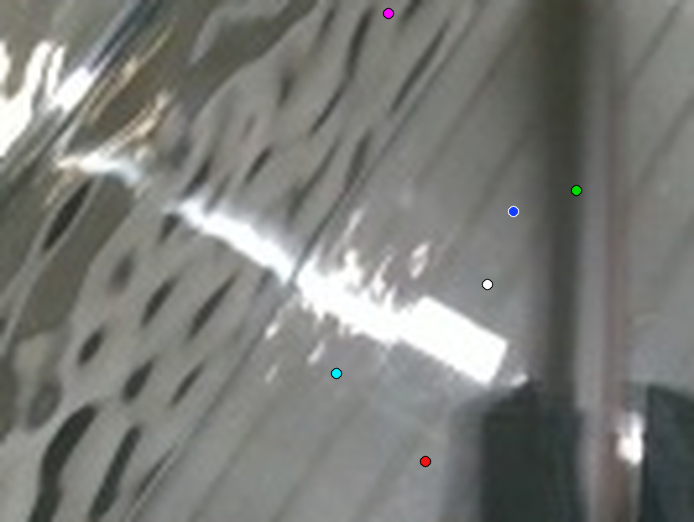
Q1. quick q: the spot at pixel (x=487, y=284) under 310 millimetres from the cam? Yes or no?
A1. Yes.

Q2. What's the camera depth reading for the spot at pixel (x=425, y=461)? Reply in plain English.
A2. The spot at pixel (x=425, y=461) sits 164 millimetres from the camera.

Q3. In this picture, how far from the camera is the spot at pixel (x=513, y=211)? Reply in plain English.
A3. The spot at pixel (x=513, y=211) lies at roughly 177 millimetres from the camera.

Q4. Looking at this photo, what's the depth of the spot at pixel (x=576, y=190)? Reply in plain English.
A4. Measured from the camera, the spot at pixel (x=576, y=190) is 177 millimetres away.

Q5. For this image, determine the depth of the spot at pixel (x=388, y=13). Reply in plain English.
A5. The depth of the spot at pixel (x=388, y=13) is 173 millimetres.

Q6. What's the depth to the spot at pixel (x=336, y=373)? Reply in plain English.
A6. Along the camera's viewing axis, the spot at pixel (x=336, y=373) is 170 millimetres out.

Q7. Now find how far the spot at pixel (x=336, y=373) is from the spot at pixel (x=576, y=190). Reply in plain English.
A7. A string stretched from the spot at pixel (x=576, y=190) to the spot at pixel (x=336, y=373) would measure 47 millimetres.

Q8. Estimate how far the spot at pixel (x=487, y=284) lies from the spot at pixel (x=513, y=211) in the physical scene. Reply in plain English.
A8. Straight-line distance, the spot at pixel (x=513, y=211) to the spot at pixel (x=487, y=284): 13 millimetres.

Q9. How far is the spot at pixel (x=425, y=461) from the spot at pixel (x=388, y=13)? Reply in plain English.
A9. As the crow flies, the spot at pixel (x=425, y=461) to the spot at pixel (x=388, y=13) is 66 millimetres.

